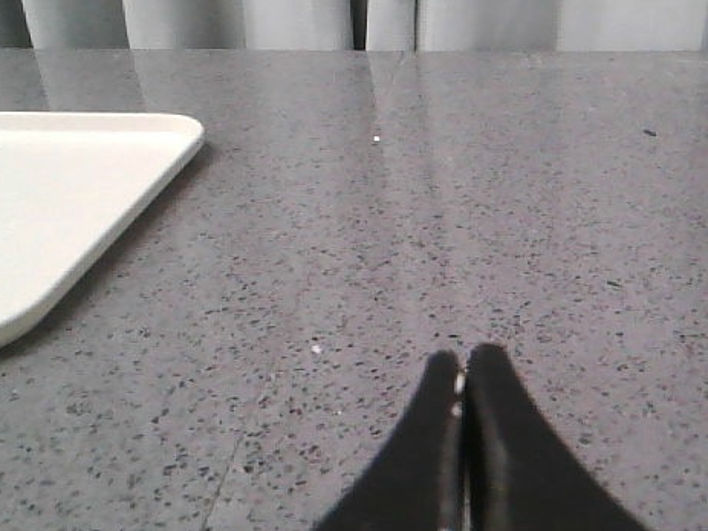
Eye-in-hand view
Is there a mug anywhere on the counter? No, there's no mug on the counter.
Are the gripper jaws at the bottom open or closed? closed, or nearly so
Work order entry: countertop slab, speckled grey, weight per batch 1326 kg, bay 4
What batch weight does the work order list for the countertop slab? 1326 kg
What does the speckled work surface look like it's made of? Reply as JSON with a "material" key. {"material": "granite or similar stone"}
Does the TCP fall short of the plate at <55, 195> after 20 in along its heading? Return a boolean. False
